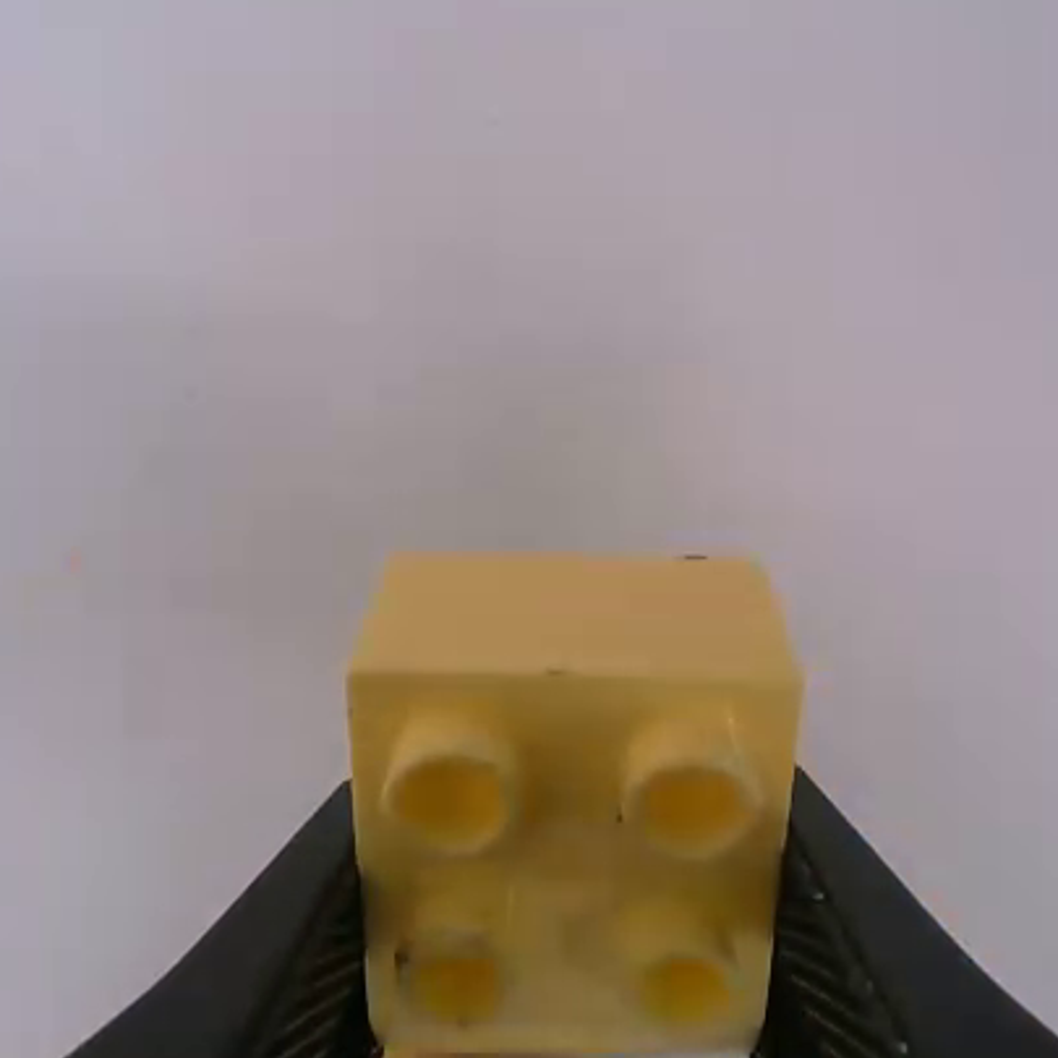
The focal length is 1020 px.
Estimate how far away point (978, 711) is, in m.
0.154
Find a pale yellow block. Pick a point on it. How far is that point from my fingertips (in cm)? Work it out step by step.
Where the fingertips would meet: at (568, 826), depth ~ 9.5 cm
Pale yellow block: at (573, 722), depth ~ 7.6 cm
Forward = object depth - fingertip depth = 7.6 - 9.5 = -1.9 cm
Right of the fingertips ~ 0.0 cm
Down from the fingertips ~ -1.5 cm
Distance = sqrt(forward**2 + right**2 + down**2) = sqrt((-1.9)**2 + 0.0**2 + (-1.5)**2) = 2.4 cm
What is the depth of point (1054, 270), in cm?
15.0
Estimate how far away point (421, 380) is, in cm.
15.3
